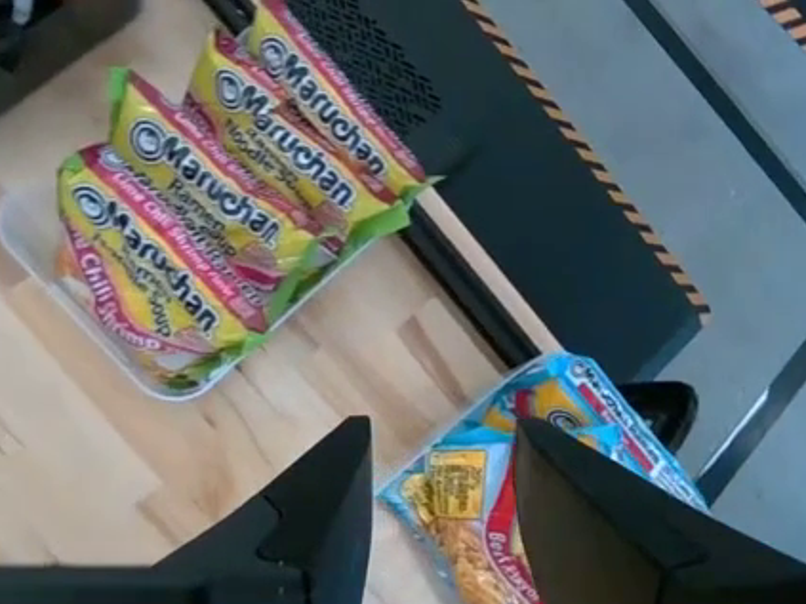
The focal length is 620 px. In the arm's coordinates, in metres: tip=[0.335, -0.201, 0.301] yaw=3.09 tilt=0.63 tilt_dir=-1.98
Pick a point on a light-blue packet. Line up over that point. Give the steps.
Light-blue packet: pixel (463, 534)
Spot straight below the gripper: (289, 468)
Error right in the picture: about 0.096 m
Error up in the picture: about -0.037 m
Picture right, in the arm's axes = (cos(yaw), sin(yaw)) = (cos(3.09), sin(3.09)) = (-0.999, 0.052)
Picture up, in the arm's axes = (-sin(yaw), cos(yaw)) = (-0.052, -0.999)
Move = error right * picture right + error up * picture up = 0.096 * (-0.999, 0.052) + (-0.037) * (-0.052, -0.999) = (-0.094, 0.042) m
Goal = tip + move = (0.335, -0.201) + (-0.094, 0.042) = (0.241, -0.159) m
Distance to move = sqrt((-0.094)^2 + 0.042^2) = 0.103 m
Lined up already (within 0.02 m)? 0.103 >= 0.02, so no
